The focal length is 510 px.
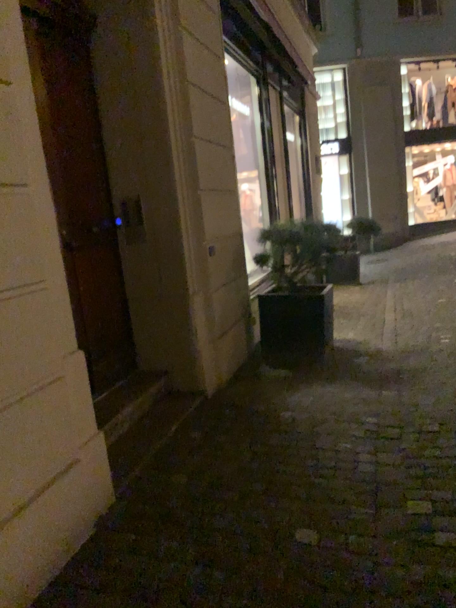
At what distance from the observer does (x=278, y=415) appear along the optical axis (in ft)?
10.8

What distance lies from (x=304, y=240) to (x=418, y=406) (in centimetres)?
199

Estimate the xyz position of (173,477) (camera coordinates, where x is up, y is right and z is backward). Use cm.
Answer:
(-91, -27, -258)

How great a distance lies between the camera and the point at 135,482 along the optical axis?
255 centimetres

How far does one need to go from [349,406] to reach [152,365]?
147 cm

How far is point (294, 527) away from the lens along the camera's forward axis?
6.94 feet

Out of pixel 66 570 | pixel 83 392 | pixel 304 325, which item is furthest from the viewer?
pixel 304 325

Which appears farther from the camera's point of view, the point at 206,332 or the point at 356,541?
the point at 206,332

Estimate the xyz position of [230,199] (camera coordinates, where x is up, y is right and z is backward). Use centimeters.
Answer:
(89, 3, -464)

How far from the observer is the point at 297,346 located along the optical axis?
4648 millimetres

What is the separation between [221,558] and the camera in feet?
6.41

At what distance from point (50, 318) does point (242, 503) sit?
46.7 inches

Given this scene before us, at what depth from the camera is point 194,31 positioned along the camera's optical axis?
3.89 m

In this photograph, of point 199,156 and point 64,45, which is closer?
point 64,45

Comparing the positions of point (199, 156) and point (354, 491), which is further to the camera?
point (199, 156)

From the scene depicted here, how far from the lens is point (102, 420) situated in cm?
303

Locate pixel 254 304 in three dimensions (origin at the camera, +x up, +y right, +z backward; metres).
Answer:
(-0.06, 0.25, -4.70)

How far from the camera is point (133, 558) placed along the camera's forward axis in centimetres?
199

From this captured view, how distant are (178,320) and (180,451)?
1.13m

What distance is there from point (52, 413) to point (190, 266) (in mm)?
1918

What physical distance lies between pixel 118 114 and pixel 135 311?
1418mm

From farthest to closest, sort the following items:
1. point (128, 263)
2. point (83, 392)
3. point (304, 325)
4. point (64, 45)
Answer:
point (304, 325) → point (128, 263) → point (64, 45) → point (83, 392)

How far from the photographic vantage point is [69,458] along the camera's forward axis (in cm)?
212
